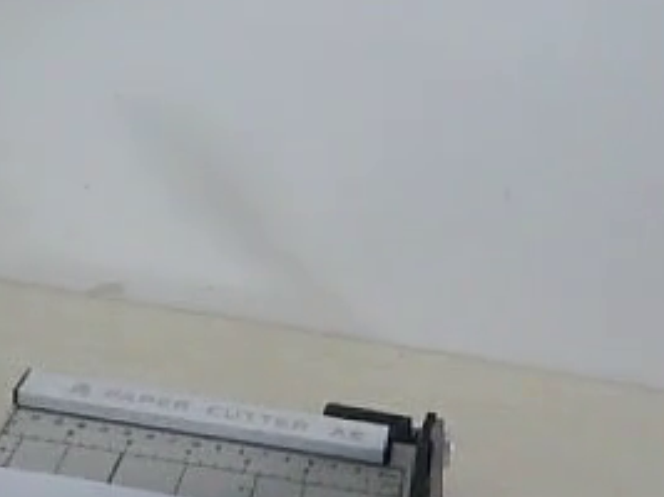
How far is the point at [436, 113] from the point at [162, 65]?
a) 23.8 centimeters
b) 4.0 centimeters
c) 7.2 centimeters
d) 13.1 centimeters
d
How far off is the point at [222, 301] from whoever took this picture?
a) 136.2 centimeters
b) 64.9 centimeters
b
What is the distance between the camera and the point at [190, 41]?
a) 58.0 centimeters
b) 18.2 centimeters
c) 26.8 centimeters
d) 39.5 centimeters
a
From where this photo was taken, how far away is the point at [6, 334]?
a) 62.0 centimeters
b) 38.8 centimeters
a
